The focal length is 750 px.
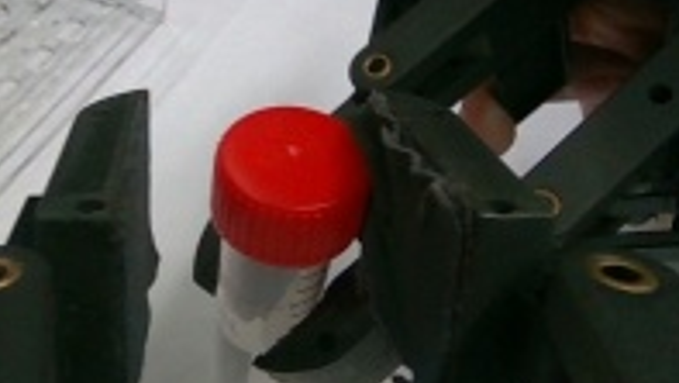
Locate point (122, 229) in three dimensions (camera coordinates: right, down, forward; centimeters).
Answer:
(-2.2, 0.4, 7.4)

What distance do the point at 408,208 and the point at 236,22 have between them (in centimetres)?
32.3

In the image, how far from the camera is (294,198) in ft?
0.316

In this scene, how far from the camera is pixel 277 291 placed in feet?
0.357

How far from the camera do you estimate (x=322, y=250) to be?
0.101 meters

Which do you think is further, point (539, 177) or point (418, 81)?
point (418, 81)

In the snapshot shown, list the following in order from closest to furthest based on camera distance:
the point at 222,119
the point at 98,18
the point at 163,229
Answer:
the point at 163,229 < the point at 222,119 < the point at 98,18

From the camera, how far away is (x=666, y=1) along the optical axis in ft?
0.489

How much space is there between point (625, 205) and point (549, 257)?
0.046 m

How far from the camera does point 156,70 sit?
35.5cm

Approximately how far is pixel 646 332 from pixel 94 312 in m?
0.050

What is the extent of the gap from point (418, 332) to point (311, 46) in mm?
308

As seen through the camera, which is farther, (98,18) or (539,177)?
(98,18)

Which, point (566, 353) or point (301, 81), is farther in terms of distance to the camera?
point (301, 81)

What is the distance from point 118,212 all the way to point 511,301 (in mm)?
40

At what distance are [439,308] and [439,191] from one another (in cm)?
1.2

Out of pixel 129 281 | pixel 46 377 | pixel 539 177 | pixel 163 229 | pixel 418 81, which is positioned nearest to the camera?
pixel 46 377

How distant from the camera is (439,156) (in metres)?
0.083

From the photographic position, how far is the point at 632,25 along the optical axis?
0.541 ft

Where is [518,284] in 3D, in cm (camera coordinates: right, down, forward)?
(1.7, 0.9, 7.8)

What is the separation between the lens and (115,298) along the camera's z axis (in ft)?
0.246

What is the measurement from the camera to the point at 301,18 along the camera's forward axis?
398 mm

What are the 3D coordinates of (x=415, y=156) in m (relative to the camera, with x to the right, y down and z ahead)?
(0.008, -0.004, 0.084)
